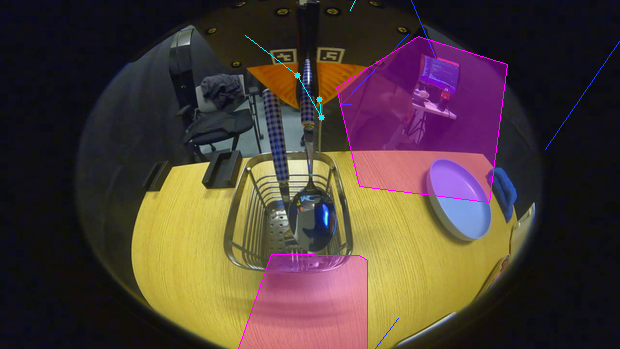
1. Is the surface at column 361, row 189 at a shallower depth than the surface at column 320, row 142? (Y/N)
Y
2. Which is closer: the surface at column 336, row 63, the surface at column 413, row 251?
surface at column 336, row 63
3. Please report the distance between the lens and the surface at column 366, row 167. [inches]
10.8
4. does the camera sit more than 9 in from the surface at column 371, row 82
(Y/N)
Y
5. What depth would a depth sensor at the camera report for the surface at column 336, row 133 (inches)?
19.6
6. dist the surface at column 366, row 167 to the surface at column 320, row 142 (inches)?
11.5
